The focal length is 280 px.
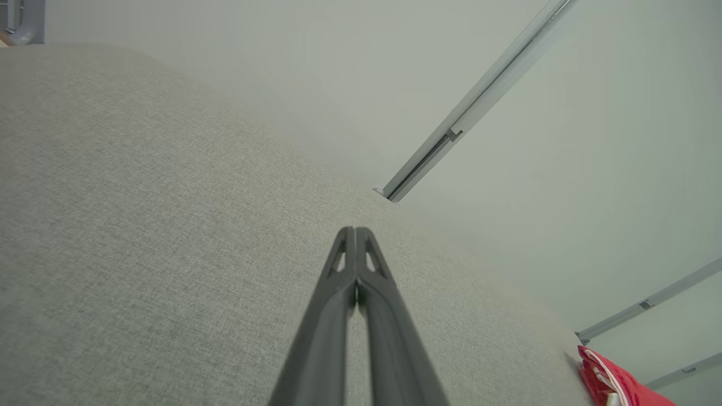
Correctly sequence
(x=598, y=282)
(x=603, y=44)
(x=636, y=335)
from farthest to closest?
1. (x=636, y=335)
2. (x=598, y=282)
3. (x=603, y=44)

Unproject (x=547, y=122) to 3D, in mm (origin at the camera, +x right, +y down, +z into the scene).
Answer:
(469, -230, 684)

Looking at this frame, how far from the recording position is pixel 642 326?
1053 mm

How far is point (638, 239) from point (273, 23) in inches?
47.87

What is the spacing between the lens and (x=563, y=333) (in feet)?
1.872

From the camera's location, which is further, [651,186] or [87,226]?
[651,186]

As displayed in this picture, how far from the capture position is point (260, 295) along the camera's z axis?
0.203m

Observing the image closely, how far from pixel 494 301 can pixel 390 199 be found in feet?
1.519

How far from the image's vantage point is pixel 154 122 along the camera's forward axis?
267 mm

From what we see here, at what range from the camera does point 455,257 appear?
474mm

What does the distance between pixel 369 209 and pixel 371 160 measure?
0.404m

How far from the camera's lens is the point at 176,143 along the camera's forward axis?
26.2 cm

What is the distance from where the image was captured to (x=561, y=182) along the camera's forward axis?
0.767 metres

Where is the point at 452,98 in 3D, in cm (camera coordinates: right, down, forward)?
(22.4, -28.5, 67.9)

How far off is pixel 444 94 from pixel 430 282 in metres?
0.511

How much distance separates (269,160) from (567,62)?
0.701m

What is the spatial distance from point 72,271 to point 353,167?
26.85 inches

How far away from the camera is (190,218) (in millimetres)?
213

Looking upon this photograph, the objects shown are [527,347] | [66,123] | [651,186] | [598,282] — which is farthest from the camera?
[598,282]

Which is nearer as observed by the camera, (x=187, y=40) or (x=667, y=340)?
(x=187, y=40)

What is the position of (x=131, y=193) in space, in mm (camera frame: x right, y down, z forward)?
(-170, -15, 199)

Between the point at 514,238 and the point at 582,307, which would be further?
the point at 582,307

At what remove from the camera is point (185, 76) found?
0.387m
